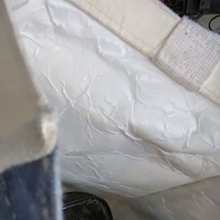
depth of the surface at (182, 133)
(in m) 0.253 m.
Depth check: which is nearer the camera, the surface at (92, 116) or the surface at (105, 156)? The surface at (92, 116).
Could you tell me how far apart the surface at (128, 27) and the surface at (182, 133) really are? (in m) 0.092 m.
Find which of the surface at (171, 165) and the surface at (128, 27) lies farther from the camera. The surface at (171, 165).
How far into the scene is the surface at (102, 162), counting from the camera? (in m) 0.288 m.
depth from camera for the surface at (152, 178)
(in m) 0.310 m.
